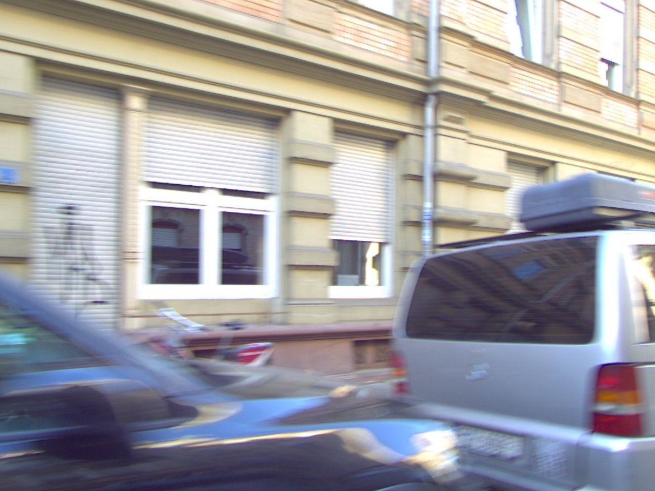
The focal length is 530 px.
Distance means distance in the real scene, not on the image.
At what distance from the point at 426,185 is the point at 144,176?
4.15 m

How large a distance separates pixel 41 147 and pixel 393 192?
492 centimetres

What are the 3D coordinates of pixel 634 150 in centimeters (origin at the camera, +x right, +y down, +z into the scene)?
(634, -189, 1199)

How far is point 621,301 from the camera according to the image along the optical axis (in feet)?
9.55

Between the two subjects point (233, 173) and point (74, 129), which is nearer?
point (74, 129)

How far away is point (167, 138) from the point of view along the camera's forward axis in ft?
20.3

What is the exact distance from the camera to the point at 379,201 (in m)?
8.22

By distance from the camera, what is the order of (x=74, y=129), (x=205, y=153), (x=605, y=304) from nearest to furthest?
1. (x=605, y=304)
2. (x=74, y=129)
3. (x=205, y=153)

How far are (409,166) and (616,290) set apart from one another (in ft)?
17.6

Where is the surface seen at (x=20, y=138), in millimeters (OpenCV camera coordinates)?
(-3036, -1025, 5031)

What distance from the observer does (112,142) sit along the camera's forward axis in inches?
228

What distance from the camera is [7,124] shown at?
495 centimetres

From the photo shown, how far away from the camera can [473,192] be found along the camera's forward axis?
8.95m

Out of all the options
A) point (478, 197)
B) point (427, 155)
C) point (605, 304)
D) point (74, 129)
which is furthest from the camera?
point (478, 197)

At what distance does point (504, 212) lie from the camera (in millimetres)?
9649

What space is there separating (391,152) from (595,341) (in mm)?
5686

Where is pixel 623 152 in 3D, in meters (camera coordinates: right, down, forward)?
(6.08, -1.83, 11.87)

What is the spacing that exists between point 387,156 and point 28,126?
505cm

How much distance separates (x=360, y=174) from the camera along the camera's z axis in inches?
316

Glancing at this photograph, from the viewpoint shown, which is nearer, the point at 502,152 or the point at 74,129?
the point at 74,129

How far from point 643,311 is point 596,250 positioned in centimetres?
39

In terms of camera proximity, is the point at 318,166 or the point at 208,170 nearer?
the point at 208,170

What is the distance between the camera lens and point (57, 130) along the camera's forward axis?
217 inches
